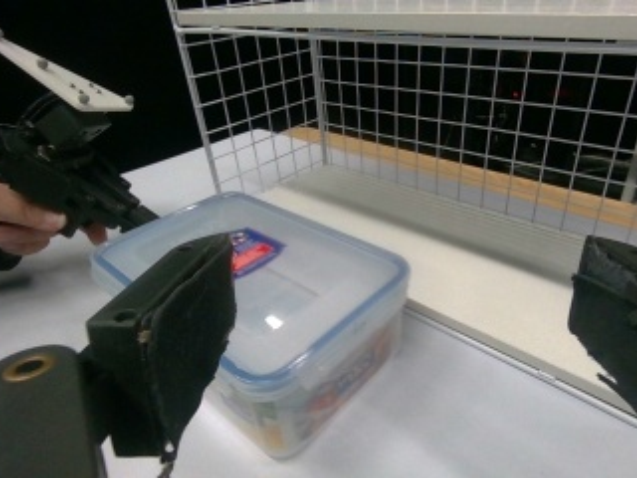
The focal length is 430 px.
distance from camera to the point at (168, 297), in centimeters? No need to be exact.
It's about 7 centimeters away.
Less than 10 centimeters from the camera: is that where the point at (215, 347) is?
Yes
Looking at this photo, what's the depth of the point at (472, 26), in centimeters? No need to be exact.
Depth: 20 centimeters.
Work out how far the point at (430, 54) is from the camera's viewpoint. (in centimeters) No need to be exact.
Its depth is about 49 centimeters.
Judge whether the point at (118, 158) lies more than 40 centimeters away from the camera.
Yes
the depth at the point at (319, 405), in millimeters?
224 millimeters.
